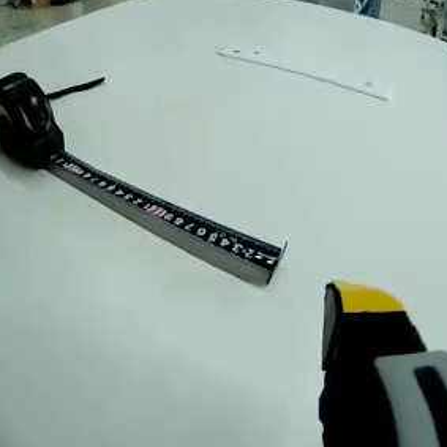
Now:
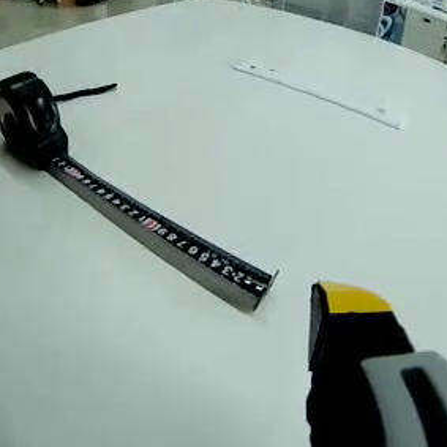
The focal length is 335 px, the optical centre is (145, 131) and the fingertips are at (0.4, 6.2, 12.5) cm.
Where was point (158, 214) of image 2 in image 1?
[163, 200]
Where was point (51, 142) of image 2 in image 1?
[47, 140]
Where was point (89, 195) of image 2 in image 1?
[90, 188]
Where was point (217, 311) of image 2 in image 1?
[226, 290]
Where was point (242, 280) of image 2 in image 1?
[253, 256]
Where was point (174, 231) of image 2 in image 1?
[180, 215]
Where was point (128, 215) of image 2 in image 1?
[133, 204]
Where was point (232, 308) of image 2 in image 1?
[244, 284]
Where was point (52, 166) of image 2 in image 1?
[50, 164]
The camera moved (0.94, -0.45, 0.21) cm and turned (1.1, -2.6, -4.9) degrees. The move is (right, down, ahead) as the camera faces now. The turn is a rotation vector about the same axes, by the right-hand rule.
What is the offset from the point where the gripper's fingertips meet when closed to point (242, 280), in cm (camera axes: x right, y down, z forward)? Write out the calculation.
In image 1: (253, 256)
Lens distortion: too large to triangulate
Estimated depth ≈ 20.0 cm
Right of the camera ≈ 6.4 cm
Down from the camera ≈ 9.9 cm
Offset = (right, down, depth) - fingertips = (6.4, 9.9, 20.0) - (0.4, 6.2, 12.5) = (6.0, 3.7, 7.5) cm
Between the fingers? no
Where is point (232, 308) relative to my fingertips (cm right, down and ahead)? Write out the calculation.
In image 1: (244, 284)
Lens distortion: too large to triangulate
Estimated depth ≈ 19.7 cm
Right of the camera ≈ 5.9 cm
Down from the camera ≈ 11.9 cm
Offset = (right, down, depth) - fingertips = (5.9, 11.9, 19.7) - (0.4, 6.2, 12.5) = (5.5, 5.7, 7.2) cm
Between the fingers? no
